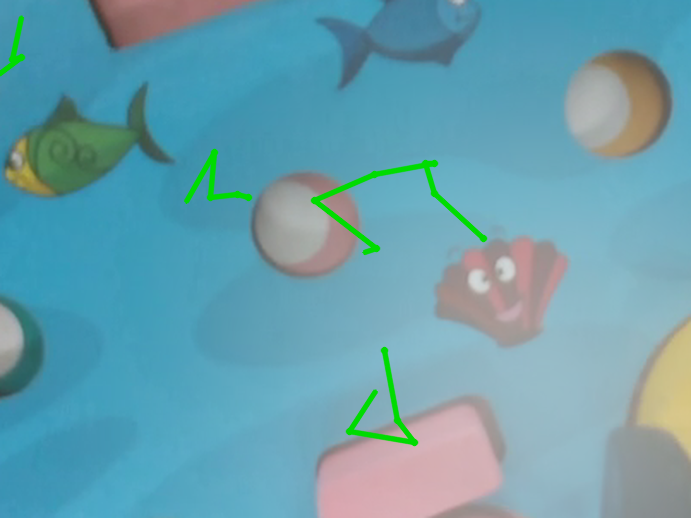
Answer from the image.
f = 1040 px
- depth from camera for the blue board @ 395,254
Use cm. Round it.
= 12
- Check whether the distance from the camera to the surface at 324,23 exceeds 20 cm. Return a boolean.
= False
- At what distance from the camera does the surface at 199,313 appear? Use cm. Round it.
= 12
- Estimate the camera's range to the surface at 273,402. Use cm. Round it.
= 13
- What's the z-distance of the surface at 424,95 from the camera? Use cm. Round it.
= 12
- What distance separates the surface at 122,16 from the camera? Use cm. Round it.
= 12
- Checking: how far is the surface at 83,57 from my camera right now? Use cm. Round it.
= 12
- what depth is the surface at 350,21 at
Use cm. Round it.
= 12
